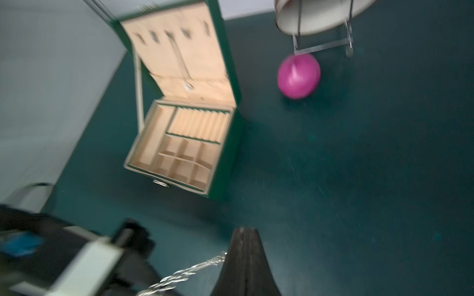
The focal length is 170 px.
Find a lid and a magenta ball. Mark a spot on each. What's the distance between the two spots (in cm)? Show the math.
Lid: pixel (173, 37), depth ~ 30.8 cm
Magenta ball: pixel (298, 77), depth ~ 31.9 cm
Gap in the image plane ~ 24.5 cm
Depth gap = 31.9 - 30.8 = 1.1 cm
Distance = sqrt(gap in the image plane**2 + depth gap**2) = sqrt(24.5**2 + 1.1**2) = 24.5 cm
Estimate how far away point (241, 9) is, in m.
0.534
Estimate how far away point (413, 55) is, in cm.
33.8
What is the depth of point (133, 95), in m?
0.585
